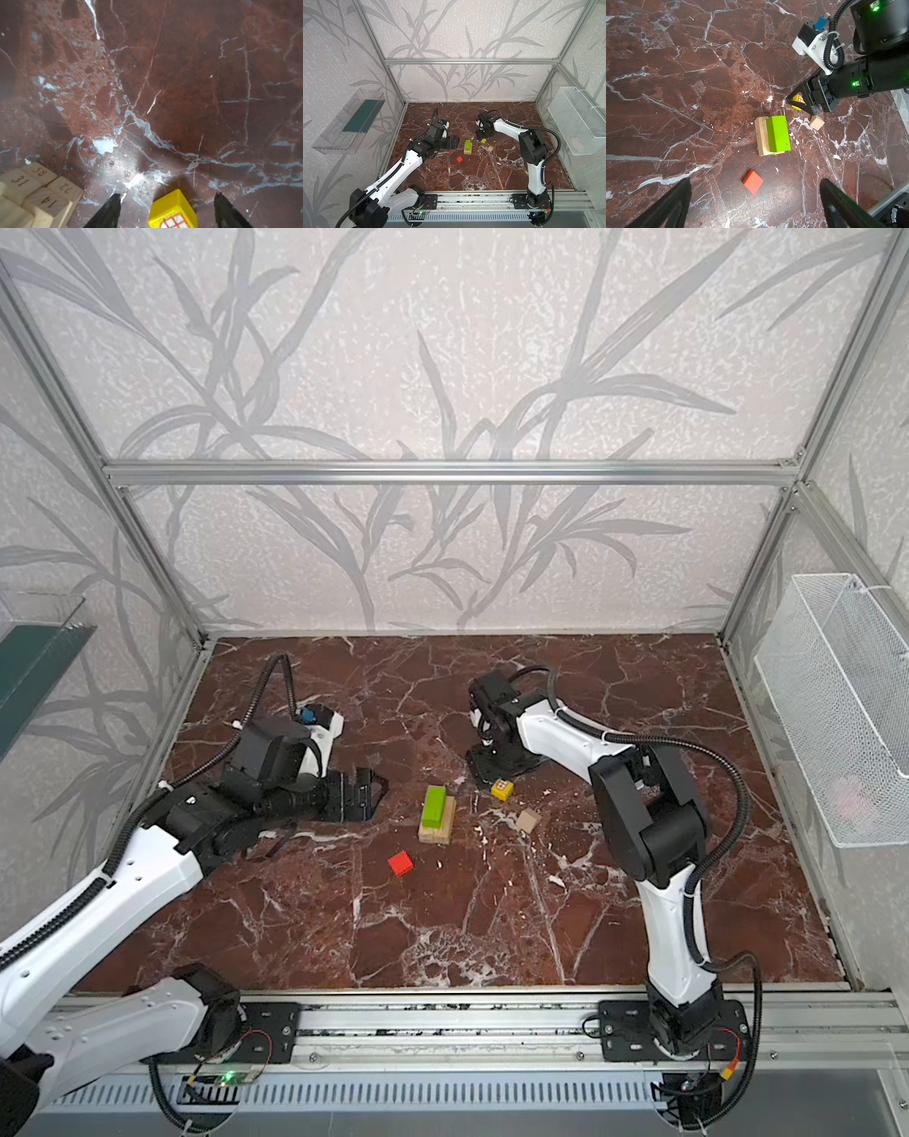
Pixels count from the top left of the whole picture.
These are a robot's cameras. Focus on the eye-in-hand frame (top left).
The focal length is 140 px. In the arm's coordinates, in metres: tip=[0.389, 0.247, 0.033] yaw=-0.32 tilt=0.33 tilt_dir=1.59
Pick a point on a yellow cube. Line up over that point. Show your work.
Yellow cube: pixel (173, 216)
Where the gripper would land: (167, 180)
Offset right in the image ~ 0.005 m
Offset up in the image ~ -0.016 m
Image right, in the arm's axes = (cos(yaw), sin(yaw)) = (cos(-0.32), sin(-0.32)) = (0.949, -0.315)
Image up, in the arm's axes = (-sin(yaw), cos(yaw)) = (0.315, 0.949)
Move = offset right * image right + offset up * image up = 0.005 * (0.949, -0.315) + (-0.016) * (0.315, 0.949) = (0.000, -0.017) m
New position = tip + move = (0.389, 0.247) + (0.000, -0.017) = (0.389, 0.230) m
Distance to move = sqrt(0.000**2 + (-0.017)**2) = 0.017 m
Already lined up (within 0.02 m)? 0.017 < 0.02, so yes
